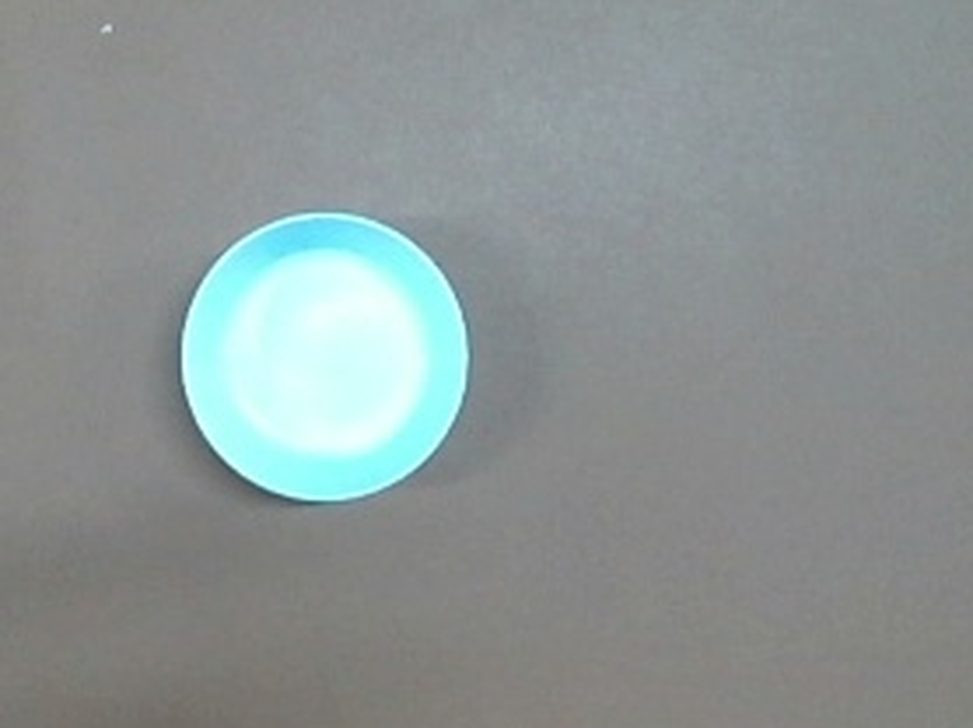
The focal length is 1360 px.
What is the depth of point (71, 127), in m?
0.594
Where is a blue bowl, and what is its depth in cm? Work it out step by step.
Location: (330, 362)
Endpoints: (180, 358), (470, 358)
Size in pixels = 470 - 180 = 290 px
True size ≈ 12.6 cm
Distance = focal length · true size / size in pixels = 1360 · 12.6 / 290 = 59.1 cm
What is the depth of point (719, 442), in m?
0.608
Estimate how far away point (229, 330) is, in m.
0.602
